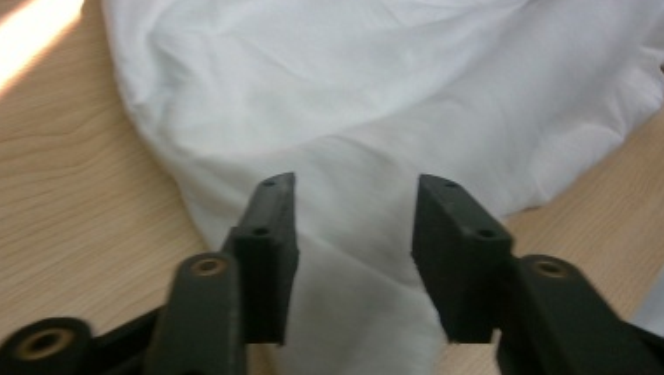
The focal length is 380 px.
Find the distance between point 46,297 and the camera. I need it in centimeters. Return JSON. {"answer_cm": 14.6}
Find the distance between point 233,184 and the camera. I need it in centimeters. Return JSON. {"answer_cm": 17.7}
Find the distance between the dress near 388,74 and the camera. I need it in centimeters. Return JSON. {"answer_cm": 25.1}
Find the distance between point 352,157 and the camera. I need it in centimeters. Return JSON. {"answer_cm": 18.9}
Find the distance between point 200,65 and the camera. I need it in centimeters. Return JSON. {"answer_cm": 22.6}
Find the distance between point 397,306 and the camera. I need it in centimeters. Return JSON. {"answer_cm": 14.3}
